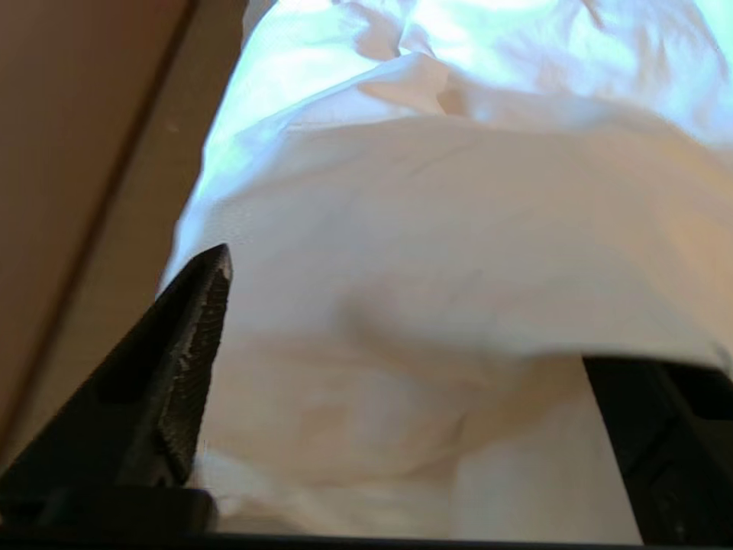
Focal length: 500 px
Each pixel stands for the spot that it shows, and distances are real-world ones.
dist the point at (28, 416) to the point at (88, 243):
466 millimeters
farther from viewpoint the point at (52, 344) vs the point at (104, 82):
the point at (104, 82)
the point at (28, 416) depth:
1072 millimeters
sensor-to-point at (88, 243) distance:
1309 millimeters
closer one (the point at (389, 515), the point at (11, 87)):
the point at (389, 515)
spatial distance the point at (48, 353) to the point at (52, 344):
22 millimeters
